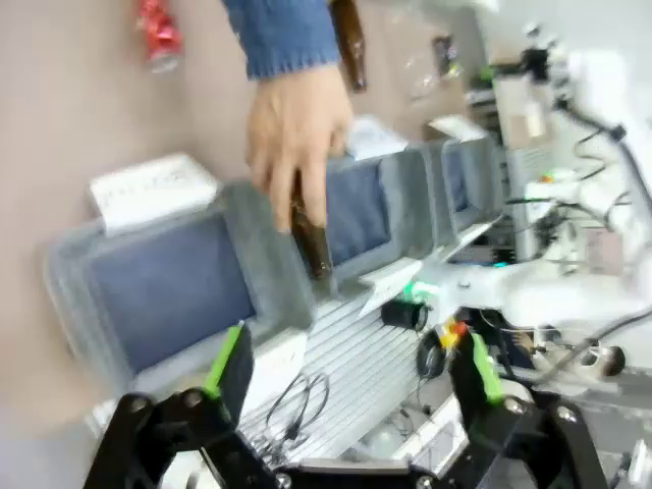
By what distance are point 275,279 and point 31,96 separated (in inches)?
16.44

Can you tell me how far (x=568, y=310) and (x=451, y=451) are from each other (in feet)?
2.228

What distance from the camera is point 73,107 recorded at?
353 mm

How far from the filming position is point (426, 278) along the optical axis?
1023 mm

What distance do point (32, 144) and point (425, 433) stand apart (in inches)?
44.50

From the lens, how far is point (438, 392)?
1.171m

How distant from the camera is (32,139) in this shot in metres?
0.322

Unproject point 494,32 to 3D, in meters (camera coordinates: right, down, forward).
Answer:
(1.584, -2.054, 2.818)

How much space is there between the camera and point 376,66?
27.93 inches

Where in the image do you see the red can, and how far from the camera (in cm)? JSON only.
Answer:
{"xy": [158, 31], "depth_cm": 37.2}

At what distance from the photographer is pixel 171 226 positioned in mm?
454

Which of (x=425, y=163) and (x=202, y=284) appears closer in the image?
(x=202, y=284)

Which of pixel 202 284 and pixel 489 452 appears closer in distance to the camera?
pixel 489 452

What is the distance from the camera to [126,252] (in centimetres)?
41.4

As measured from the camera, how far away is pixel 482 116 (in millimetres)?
2229

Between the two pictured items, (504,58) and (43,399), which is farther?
(504,58)

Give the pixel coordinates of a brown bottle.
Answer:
(311, 239)

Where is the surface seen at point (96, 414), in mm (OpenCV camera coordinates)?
(-308, 220, 392)

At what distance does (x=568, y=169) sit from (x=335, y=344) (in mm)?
2427
